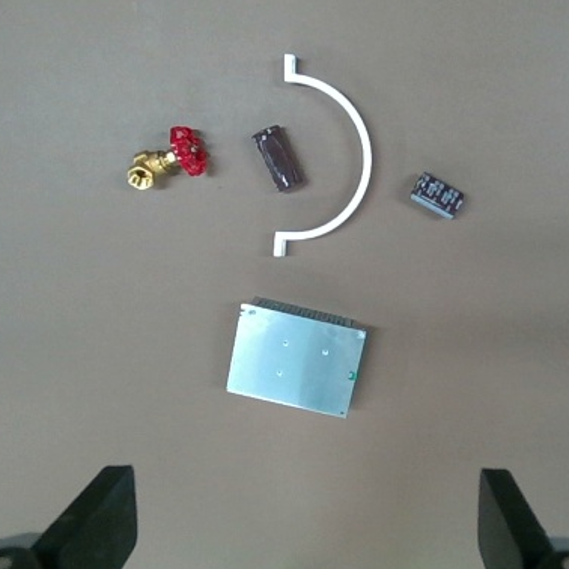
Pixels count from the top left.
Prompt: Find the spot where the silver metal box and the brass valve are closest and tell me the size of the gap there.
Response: 14.8 cm.

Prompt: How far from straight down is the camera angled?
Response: 15 degrees.

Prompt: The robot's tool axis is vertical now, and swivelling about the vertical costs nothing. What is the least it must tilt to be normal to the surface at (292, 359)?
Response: 0 degrees.

